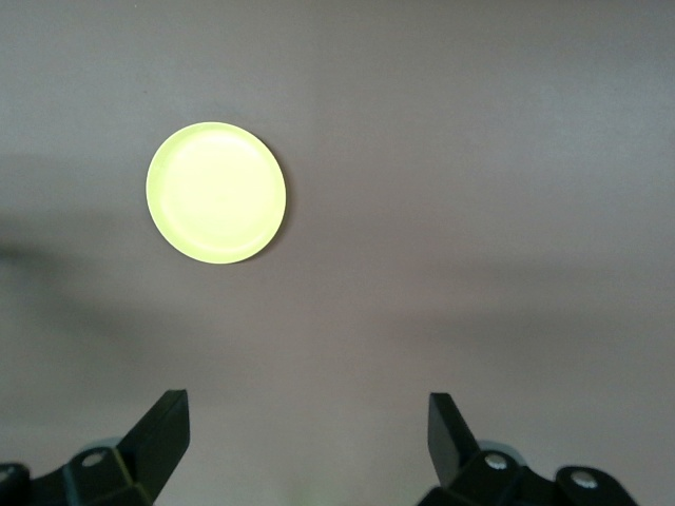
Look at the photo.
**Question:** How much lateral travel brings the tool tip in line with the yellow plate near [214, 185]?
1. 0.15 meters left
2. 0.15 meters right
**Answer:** 1. 0.15 meters left

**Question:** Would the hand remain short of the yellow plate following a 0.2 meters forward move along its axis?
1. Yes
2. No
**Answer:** 1. Yes

